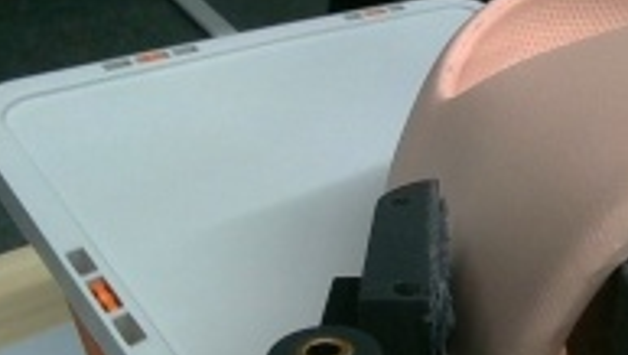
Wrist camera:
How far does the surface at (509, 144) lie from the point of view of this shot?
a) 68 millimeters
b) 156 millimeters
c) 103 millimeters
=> c) 103 millimeters
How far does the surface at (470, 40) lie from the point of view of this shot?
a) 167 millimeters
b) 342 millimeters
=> a) 167 millimeters
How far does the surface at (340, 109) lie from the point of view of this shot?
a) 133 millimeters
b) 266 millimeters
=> b) 266 millimeters
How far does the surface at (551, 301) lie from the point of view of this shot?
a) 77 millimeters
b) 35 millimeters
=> a) 77 millimeters
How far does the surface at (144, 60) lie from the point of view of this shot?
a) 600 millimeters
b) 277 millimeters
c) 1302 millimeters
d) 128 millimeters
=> b) 277 millimeters
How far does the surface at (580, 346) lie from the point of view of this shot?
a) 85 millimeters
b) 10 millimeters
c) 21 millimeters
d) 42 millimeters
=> a) 85 millimeters
